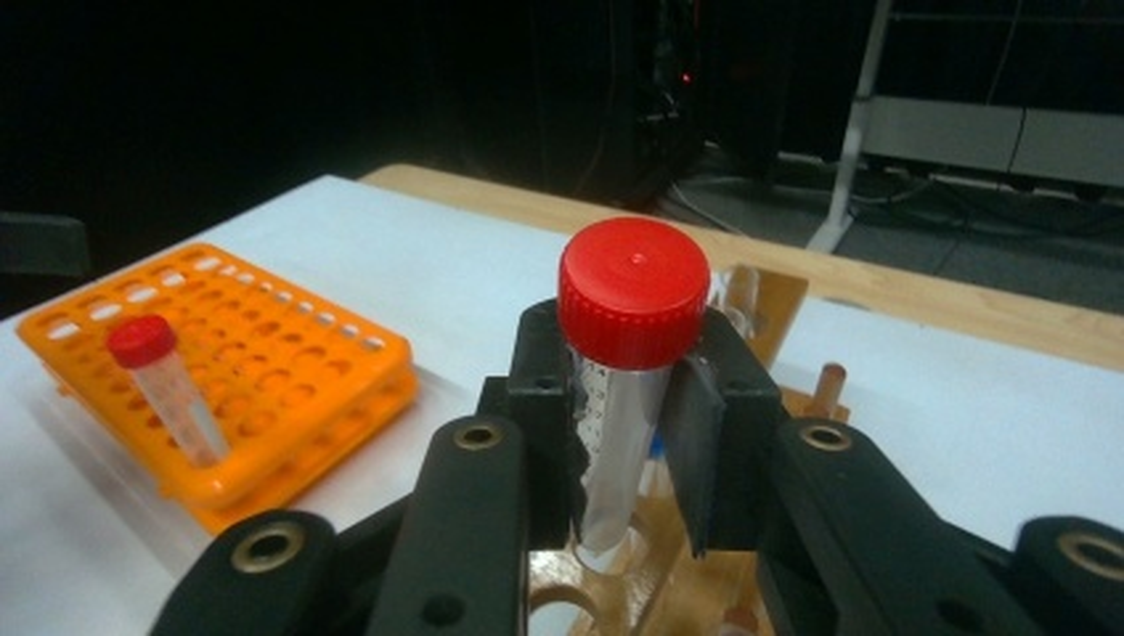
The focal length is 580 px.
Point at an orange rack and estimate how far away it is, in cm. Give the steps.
Location: (303, 372)
Endpoints: (128, 448), (293, 287)
Span in pixels = √((293 − 128)² + (448 − 287)²) = 231 px
True span ≈ 13.0 cm
Distance from the camera = focal length × true span ÷ span in pixels = 580 × 13.0 ÷ 231 = 32.6 cm
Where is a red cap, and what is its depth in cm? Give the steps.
Location: (634, 271)
Endpoints: (628, 369), (638, 219)
Span in pixels = √((638 − 628)² + (369 − 219)²) = 150 px
True span ≈ 1.9 cm
Distance from the camera = focal length × true span ÷ span in pixels = 580 × 1.9 ÷ 150 = 7.3 cm
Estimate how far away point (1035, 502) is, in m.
0.261
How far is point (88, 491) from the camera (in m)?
0.306
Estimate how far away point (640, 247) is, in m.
0.070
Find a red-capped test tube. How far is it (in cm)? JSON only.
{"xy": [141, 337], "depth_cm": 20.8}
